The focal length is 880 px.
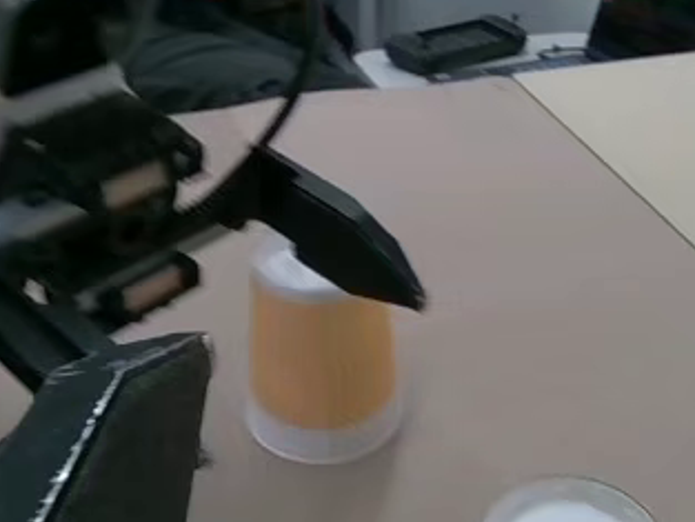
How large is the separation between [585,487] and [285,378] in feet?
0.470

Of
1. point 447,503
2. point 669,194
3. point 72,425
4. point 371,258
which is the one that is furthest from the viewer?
point 669,194

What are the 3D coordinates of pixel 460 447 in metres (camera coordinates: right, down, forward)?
(0.050, 0.083, 0.384)

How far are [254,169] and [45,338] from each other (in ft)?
0.251

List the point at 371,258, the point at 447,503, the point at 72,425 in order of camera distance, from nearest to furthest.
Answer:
the point at 72,425 → the point at 371,258 → the point at 447,503

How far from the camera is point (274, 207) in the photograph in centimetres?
25.9

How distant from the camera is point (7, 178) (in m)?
0.232

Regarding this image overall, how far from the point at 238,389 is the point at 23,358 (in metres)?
0.215

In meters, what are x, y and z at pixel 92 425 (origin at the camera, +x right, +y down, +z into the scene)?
(-0.021, 0.013, 0.072)

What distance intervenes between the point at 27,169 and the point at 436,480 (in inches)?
8.54

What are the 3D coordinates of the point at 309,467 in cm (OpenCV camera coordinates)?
(-1.6, 8.8, 37.4)

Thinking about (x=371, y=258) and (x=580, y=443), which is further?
(x=580, y=443)

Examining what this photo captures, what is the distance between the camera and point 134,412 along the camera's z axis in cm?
7.7

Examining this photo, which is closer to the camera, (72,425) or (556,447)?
(72,425)

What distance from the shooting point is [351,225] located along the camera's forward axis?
241 millimetres

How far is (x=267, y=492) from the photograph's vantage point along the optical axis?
364mm

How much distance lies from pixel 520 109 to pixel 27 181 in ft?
1.734

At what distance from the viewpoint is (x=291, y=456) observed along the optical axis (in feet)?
1.232

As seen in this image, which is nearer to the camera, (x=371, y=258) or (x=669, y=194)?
(x=371, y=258)

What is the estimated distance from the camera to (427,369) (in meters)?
0.425

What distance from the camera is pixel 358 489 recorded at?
365 mm

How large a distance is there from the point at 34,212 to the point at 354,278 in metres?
0.087

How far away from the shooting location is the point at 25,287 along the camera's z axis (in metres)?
0.223
